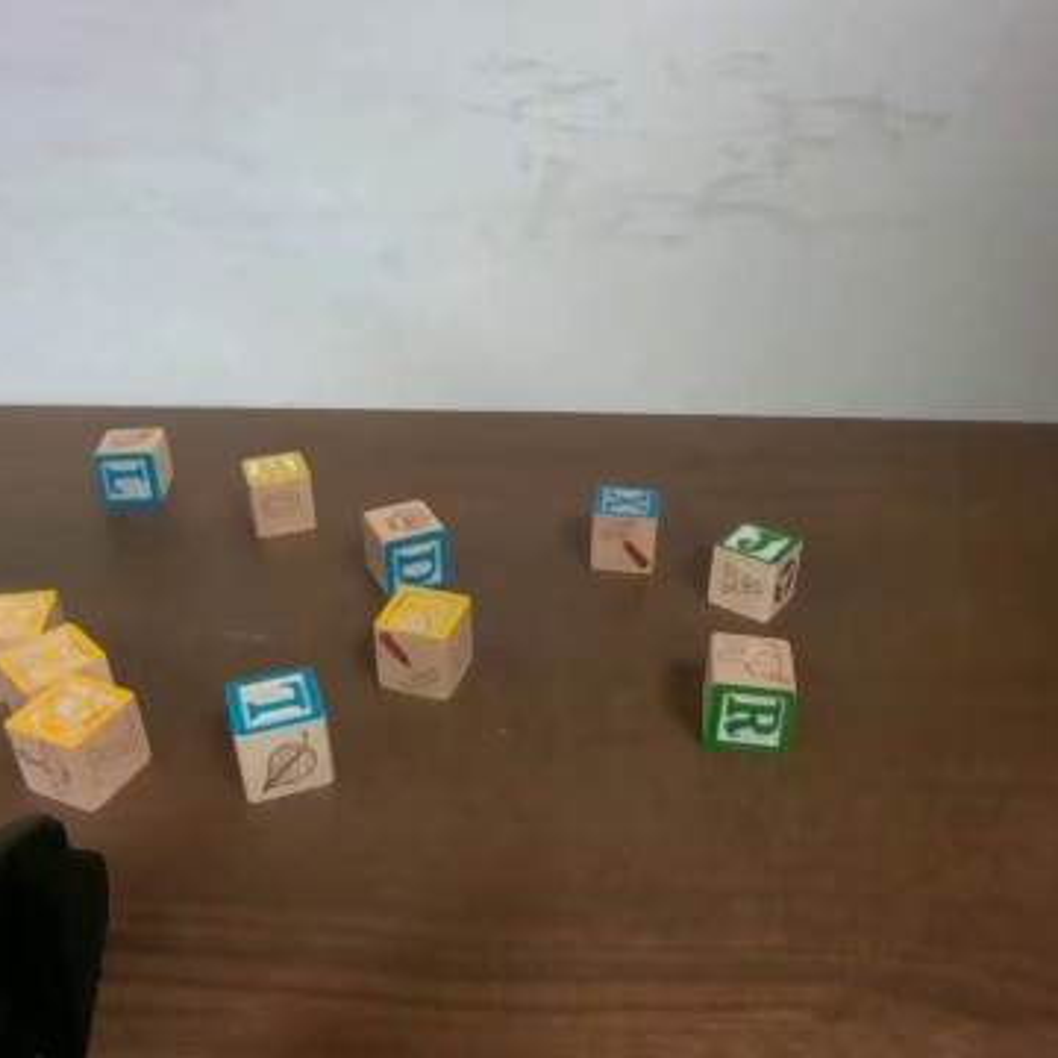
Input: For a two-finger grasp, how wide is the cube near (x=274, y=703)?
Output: About 28 mm
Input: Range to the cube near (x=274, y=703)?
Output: About 324 mm
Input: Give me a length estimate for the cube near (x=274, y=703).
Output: About 41 mm
